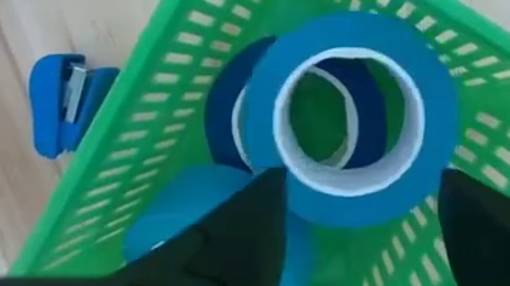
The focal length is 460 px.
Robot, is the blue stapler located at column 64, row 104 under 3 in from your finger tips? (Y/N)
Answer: N
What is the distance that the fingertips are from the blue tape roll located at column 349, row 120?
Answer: 1.8 in
